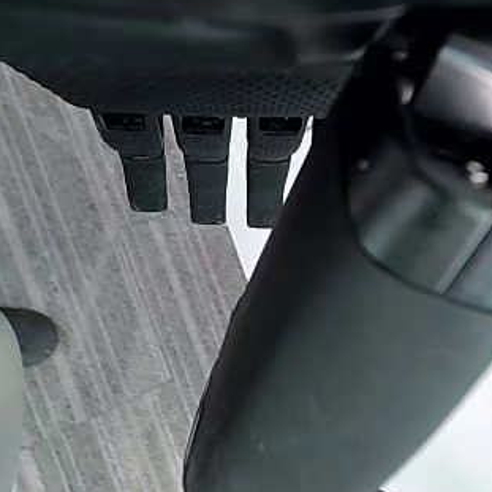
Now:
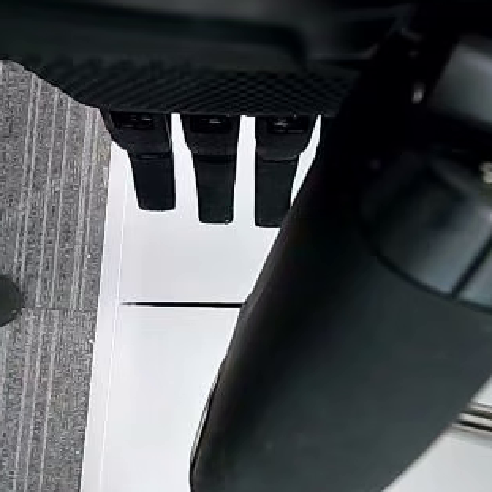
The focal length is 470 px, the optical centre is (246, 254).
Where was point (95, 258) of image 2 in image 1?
hidden
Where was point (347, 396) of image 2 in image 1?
on the gripper
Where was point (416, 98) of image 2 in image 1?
on the gripper
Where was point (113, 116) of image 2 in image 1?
on the gripper
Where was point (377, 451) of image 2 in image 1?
on the gripper
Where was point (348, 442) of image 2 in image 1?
on the gripper
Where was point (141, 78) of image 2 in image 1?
on the gripper
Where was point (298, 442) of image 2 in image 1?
on the gripper
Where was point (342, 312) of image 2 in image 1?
on the gripper
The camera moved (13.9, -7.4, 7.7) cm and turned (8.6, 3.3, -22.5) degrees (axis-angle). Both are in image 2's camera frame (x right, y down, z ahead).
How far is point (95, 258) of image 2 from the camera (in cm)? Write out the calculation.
Same point in image 1: hidden, so can't triangulate
Depth by eye ≈ 63.8 cm
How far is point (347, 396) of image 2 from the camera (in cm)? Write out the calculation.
Same point in image 1: it moves with the camera, so can't triangulate
Depth by eye ≈ 6.2 cm
